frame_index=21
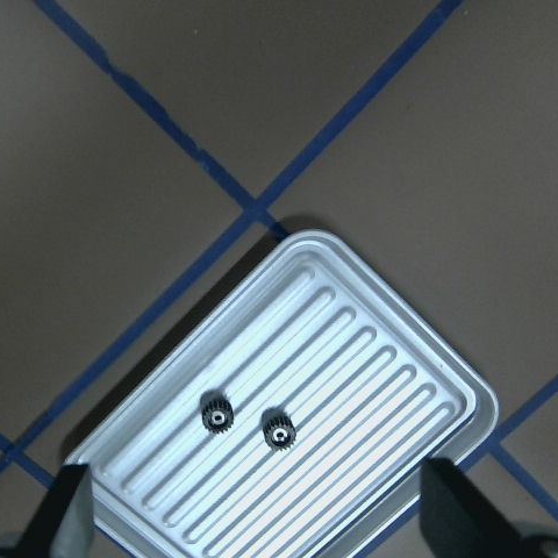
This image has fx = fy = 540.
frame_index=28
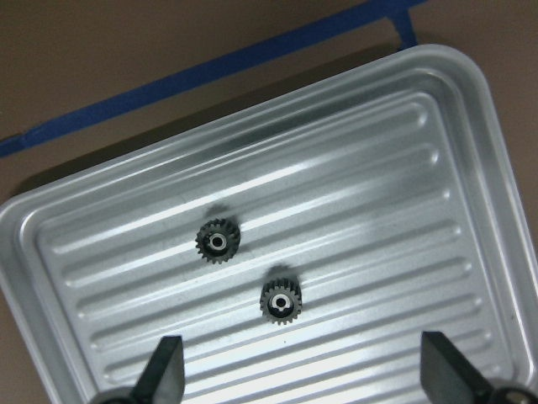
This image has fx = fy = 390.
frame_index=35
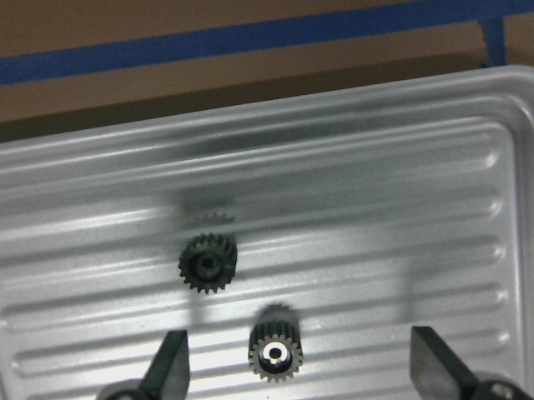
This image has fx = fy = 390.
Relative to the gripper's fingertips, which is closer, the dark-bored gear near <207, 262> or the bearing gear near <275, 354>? the bearing gear
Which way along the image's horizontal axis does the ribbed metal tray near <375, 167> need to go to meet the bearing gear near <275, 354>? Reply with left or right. left
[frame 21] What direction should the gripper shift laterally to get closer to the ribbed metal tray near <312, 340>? right
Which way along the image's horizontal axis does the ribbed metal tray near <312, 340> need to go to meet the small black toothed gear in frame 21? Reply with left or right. left
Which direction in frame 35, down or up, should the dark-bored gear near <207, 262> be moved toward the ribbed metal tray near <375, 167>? up
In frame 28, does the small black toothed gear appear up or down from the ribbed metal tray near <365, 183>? down
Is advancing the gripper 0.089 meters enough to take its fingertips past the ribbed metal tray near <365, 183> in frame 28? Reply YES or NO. YES
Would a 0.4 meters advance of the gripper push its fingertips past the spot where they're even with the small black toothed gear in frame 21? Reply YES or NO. YES
